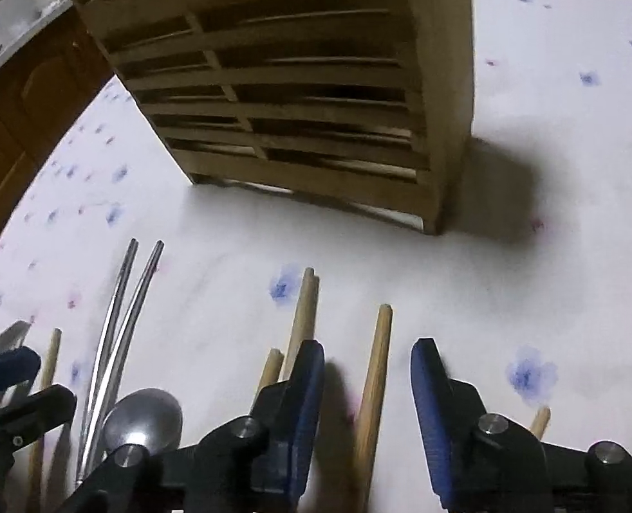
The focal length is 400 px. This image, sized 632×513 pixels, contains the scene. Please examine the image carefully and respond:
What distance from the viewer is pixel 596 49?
0.575ft

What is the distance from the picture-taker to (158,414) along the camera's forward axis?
0.13 m

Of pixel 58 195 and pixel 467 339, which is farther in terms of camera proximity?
pixel 58 195

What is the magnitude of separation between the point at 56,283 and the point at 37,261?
0.04 metres

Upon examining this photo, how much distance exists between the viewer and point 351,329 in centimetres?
13.2

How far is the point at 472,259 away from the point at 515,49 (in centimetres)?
15.4

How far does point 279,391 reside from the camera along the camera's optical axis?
0.298ft

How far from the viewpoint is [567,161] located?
0.14 meters

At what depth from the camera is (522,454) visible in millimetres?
60

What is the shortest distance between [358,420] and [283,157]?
0.324 ft

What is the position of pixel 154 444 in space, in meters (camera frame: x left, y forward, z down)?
(0.060, 0.125, 0.068)

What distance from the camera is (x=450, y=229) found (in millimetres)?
140

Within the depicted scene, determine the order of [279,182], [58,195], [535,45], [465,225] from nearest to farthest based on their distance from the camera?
[465,225], [279,182], [535,45], [58,195]

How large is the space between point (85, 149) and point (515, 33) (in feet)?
1.12

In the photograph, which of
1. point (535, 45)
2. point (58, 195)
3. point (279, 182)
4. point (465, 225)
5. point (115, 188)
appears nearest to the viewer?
point (465, 225)

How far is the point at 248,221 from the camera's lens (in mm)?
175

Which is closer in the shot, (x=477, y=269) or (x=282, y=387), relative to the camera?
(x=282, y=387)

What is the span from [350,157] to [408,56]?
4.7 centimetres

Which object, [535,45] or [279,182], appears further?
[535,45]

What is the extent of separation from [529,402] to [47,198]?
1.129 feet

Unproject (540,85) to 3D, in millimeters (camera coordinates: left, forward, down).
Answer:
(-116, 169, -90)

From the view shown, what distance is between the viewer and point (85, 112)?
351 millimetres

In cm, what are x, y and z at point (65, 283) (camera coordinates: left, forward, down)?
(14.9, 20.0, 1.7)
